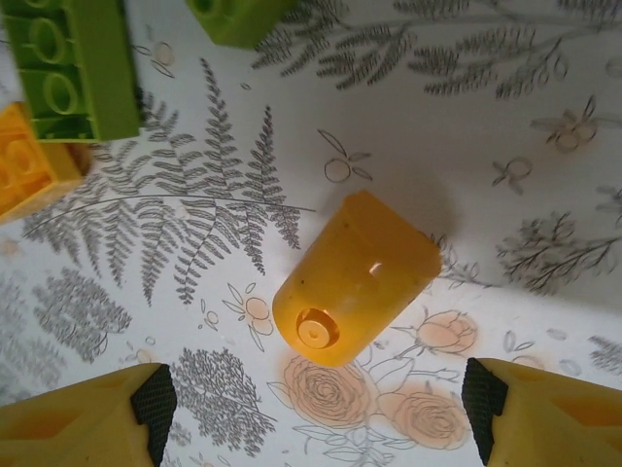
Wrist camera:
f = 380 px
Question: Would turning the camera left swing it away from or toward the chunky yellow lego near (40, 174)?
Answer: toward

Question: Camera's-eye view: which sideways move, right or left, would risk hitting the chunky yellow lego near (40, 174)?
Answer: left

